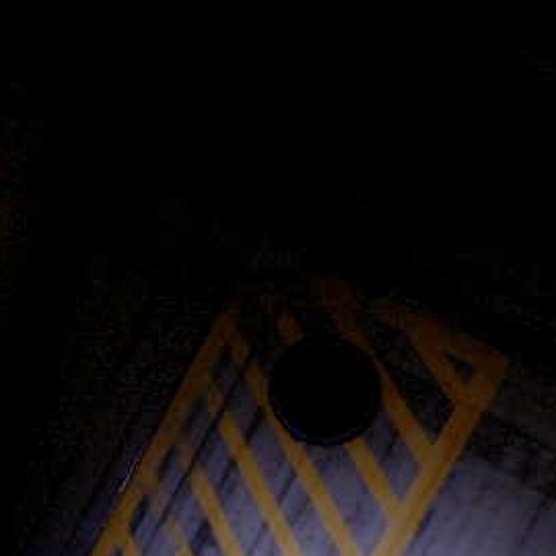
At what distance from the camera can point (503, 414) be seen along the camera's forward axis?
4802 millimetres

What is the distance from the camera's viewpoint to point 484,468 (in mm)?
4760

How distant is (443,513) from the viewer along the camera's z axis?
4761 mm

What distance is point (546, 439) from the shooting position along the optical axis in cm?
471

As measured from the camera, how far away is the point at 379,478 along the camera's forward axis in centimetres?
490

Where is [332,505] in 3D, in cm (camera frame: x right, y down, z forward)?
(37, 171, 494)

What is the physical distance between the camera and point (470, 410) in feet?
15.9

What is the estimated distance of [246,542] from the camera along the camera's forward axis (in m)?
5.03

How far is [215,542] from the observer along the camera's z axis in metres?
5.09

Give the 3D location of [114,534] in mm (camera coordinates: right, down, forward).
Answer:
(-1395, 2178, 5292)

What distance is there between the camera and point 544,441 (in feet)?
15.5

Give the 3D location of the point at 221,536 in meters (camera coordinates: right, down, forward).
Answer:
(-0.47, 2.06, 5.09)

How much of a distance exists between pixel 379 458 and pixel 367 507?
370mm
